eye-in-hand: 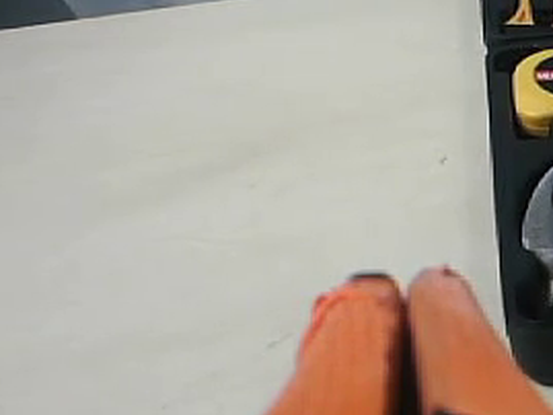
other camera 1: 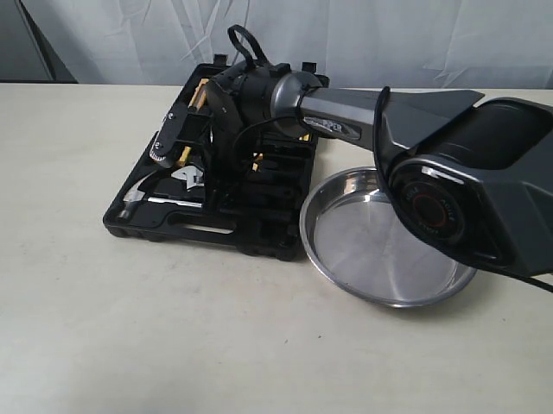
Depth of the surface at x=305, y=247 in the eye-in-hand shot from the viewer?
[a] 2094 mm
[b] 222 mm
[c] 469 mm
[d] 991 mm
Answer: [c]
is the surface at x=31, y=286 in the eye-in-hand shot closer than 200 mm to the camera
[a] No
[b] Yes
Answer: [a]
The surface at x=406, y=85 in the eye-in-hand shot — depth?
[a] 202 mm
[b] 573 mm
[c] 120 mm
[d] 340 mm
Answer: [b]
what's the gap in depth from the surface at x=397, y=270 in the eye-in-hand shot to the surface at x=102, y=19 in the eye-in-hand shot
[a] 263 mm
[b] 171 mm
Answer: [a]
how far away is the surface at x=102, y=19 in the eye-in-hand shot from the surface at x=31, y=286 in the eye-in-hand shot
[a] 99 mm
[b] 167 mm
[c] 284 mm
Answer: [c]
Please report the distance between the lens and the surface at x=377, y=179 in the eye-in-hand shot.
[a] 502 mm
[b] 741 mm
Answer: [a]
